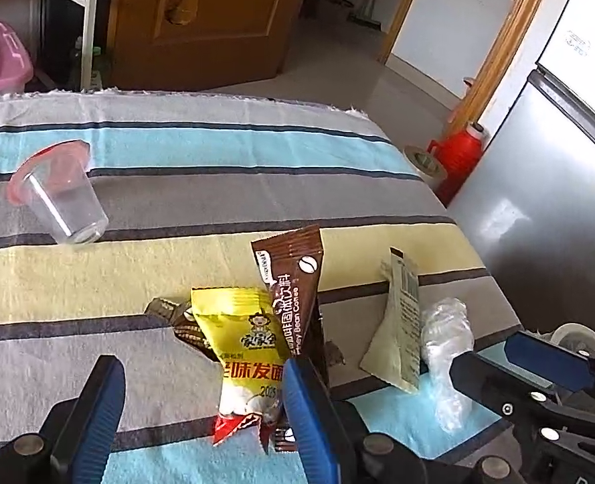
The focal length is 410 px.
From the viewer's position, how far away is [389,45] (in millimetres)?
2390

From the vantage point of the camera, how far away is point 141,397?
0.477ft

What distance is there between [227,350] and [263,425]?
32 millimetres

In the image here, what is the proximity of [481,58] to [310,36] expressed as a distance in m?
1.053

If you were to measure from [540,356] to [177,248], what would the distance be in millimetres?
206

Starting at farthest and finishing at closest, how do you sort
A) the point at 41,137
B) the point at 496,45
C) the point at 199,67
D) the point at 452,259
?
the point at 199,67 > the point at 496,45 > the point at 452,259 > the point at 41,137

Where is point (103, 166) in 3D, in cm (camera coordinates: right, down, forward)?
(-11.5, -4.7, 22.5)

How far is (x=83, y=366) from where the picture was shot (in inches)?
5.64

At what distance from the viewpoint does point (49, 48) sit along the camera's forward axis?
0.979 metres

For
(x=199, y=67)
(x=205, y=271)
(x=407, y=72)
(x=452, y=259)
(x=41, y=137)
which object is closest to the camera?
(x=205, y=271)

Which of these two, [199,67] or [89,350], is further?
[199,67]

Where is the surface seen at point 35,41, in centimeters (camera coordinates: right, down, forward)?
(-76.5, -63.9, 97.0)

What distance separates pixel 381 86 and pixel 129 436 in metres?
2.229

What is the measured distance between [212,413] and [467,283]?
0.201 m

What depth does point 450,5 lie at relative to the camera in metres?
2.015

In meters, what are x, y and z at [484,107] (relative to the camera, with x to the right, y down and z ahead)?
(0.603, -0.411, 1.148)

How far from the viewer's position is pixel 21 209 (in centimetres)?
18.1

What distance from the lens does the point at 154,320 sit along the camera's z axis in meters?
0.171

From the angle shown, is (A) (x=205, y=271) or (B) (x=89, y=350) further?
(A) (x=205, y=271)

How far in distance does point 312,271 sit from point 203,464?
3.35 inches

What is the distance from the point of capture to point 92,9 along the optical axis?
2.413 ft

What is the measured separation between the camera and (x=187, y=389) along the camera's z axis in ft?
0.511

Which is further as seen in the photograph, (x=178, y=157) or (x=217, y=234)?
(x=178, y=157)
